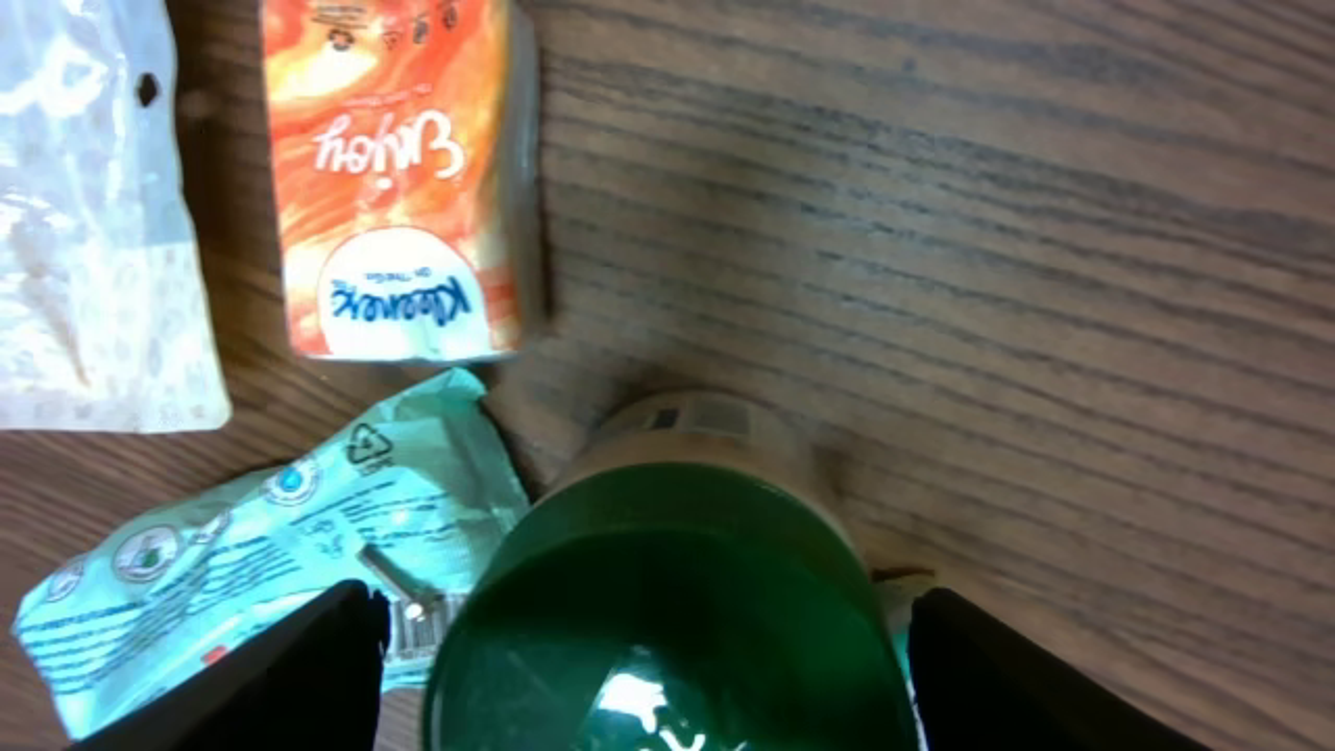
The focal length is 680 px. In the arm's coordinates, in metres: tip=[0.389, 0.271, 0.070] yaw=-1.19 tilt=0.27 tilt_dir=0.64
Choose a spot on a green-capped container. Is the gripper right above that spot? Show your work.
Green-capped container: at (670, 628)
Going straight down, the gripper lands at: (660, 621)
Error right in the image ≈ 0.002 m
Error up in the image ≈ 0.008 m
Image right, in the arm's axes = (cos(yaw), sin(yaw)) = (cos(-1.19), sin(-1.19)) = (0.372, -0.928)
Image up, in the arm's axes = (-sin(yaw), cos(yaw)) = (0.928, 0.372)
Move = error right × image right + error up × image up = 0.002 × (0.372, -0.928) + 0.008 × (0.928, 0.372) = (0.008, 0.001) m
Target = tip + move = (0.389, 0.271) + (0.008, 0.001) = (0.397, 0.272) m
Length of the move = √(0.008² + 0.001²) = 0.008 m
Lined up (within 0.02 m)? 0.008 < 0.02, so yes
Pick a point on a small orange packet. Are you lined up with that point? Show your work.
Small orange packet: at (401, 76)
Going straight down, the gripper lands at: (660, 621)
Error right in the image ≈ -0.055 m
Error up in the image ≈ 0.085 m
Image right, in the arm's axes = (cos(yaw), sin(yaw)) = (cos(-1.19), sin(-1.19)) = (0.372, -0.928)
Image up, in the arm's axes = (-sin(yaw), cos(yaw)) = (0.928, 0.372)
Move = error right × image right + error up × image up = -0.055 × (0.372, -0.928) + 0.085 × (0.928, 0.372) = (0.058, 0.083) m
Target = tip + move = (0.389, 0.271) + (0.058, 0.083) = (0.447, 0.354) m
Length of the move = √(0.058² + 0.083²) = 0.101 m
Lined up (within 0.02 m)? 0.101 ≥ 0.02, so no
